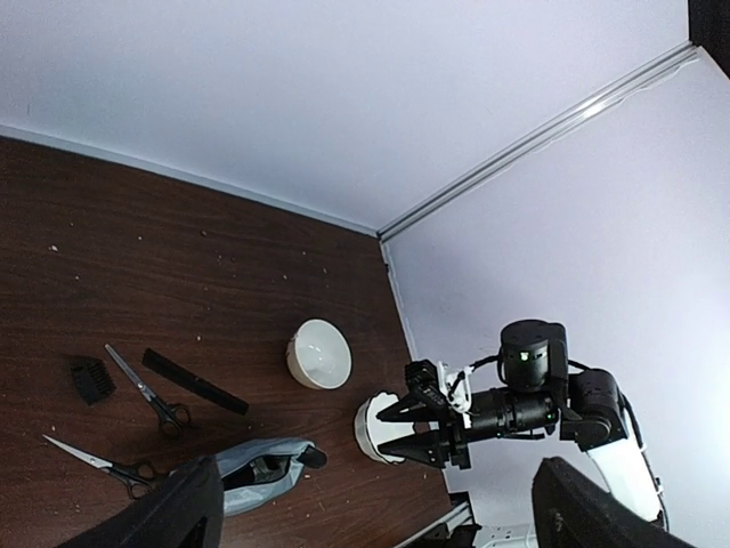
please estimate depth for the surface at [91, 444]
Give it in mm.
344 mm.
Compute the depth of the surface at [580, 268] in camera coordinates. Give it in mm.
728 mm.
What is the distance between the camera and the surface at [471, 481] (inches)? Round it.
32 in.
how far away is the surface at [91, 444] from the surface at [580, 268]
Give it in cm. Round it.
89 cm.
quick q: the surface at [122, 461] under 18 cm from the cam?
No.
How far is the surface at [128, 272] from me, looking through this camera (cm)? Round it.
47 cm.
